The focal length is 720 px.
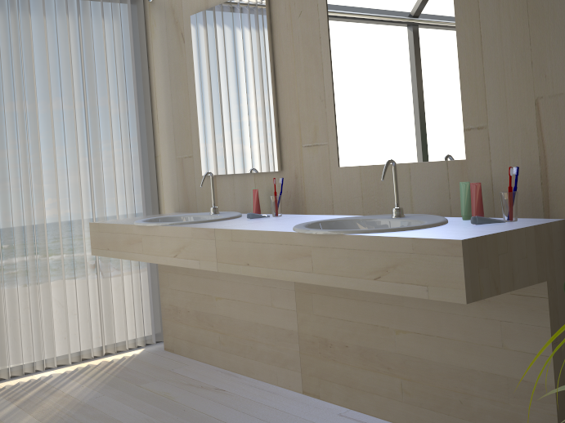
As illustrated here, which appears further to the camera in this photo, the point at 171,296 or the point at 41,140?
the point at 171,296

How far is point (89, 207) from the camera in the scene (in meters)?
3.94

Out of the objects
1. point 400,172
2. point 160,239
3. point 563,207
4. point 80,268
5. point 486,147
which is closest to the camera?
point 563,207

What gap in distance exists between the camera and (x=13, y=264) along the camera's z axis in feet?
12.1

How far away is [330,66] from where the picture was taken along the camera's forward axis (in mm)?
3076

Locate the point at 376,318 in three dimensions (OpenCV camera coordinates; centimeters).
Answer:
(36, 41, 284)

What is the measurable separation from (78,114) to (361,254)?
2221mm

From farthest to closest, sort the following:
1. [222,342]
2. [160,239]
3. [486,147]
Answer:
[222,342] > [160,239] > [486,147]

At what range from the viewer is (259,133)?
3.47 m

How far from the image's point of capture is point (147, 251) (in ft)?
11.1

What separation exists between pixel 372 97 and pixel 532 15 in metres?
0.75

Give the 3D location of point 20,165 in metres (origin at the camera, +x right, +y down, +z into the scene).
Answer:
(-1.37, -0.24, 3.74)

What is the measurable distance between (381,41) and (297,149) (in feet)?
2.24

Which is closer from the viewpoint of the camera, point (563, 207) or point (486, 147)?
point (563, 207)

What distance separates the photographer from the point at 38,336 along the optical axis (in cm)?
378

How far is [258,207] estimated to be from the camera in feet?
10.9

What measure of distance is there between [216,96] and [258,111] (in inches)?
14.5

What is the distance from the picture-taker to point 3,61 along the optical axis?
144 inches

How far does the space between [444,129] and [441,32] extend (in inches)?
14.0

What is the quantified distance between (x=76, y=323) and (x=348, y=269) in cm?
207

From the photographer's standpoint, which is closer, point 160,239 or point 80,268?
point 160,239

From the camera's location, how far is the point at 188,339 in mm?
3947

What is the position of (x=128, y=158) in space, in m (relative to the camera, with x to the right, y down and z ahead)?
(-0.88, -0.30, 4.08)
